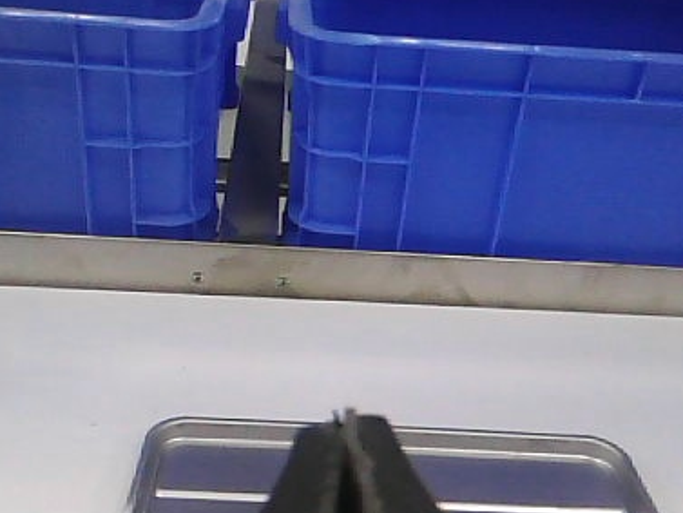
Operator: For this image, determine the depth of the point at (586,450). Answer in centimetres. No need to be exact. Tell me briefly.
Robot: Measured from the camera, the point at (586,450) is 46 cm away.
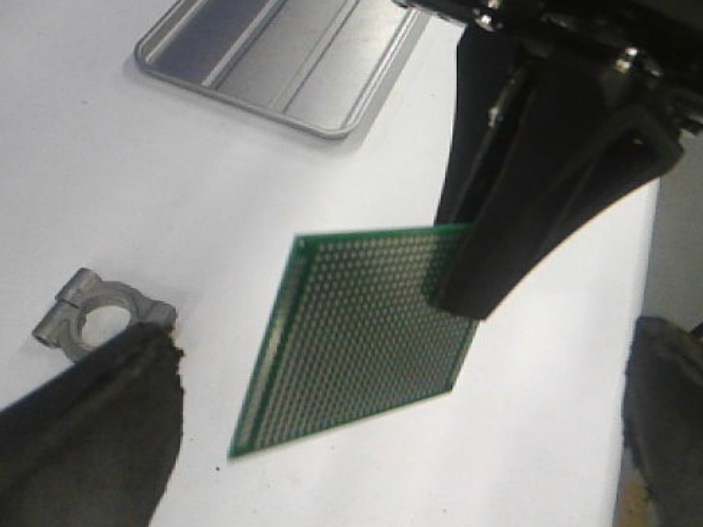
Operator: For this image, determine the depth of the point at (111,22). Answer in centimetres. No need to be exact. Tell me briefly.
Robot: Measured from the camera, the point at (111,22) is 46 cm away.
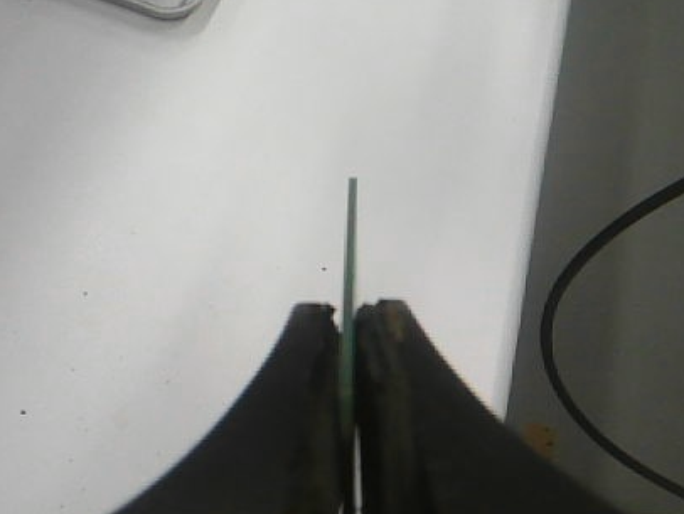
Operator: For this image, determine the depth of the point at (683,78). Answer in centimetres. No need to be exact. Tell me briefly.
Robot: Measured from the camera, the point at (683,78) is 135 cm away.
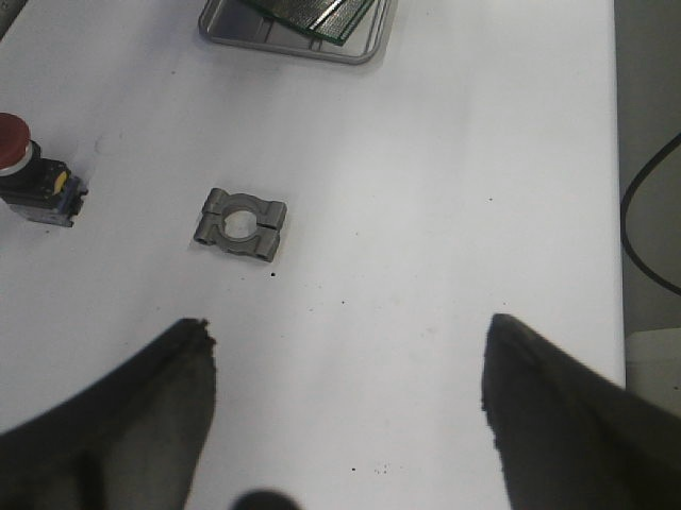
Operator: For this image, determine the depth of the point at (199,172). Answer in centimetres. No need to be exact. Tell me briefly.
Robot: Measured from the camera, the point at (199,172) is 37 cm away.
